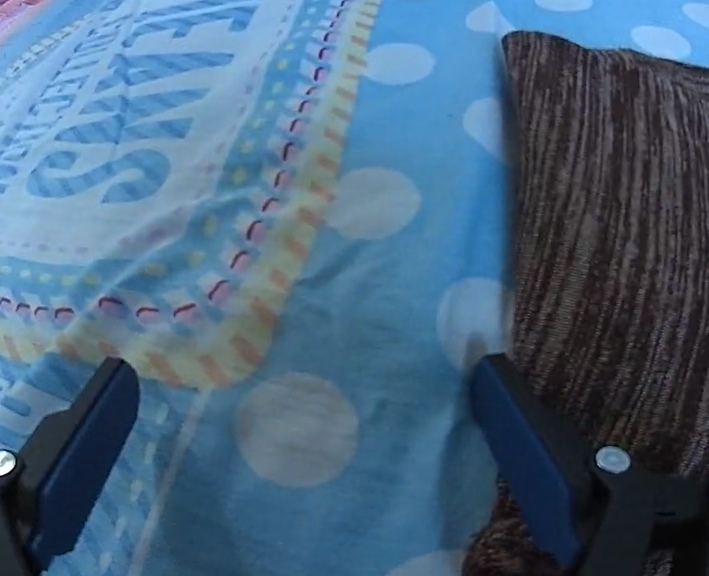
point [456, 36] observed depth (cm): 18.6
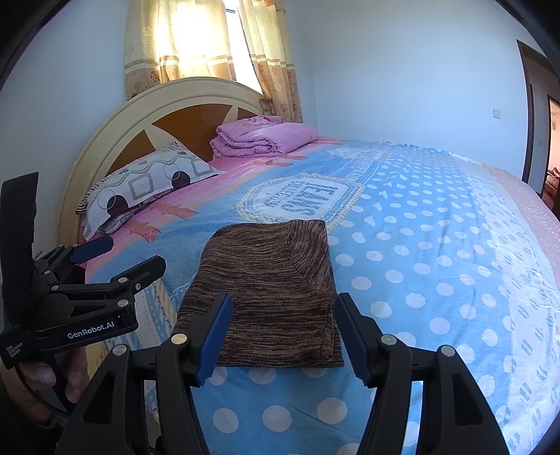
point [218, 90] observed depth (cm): 105.3
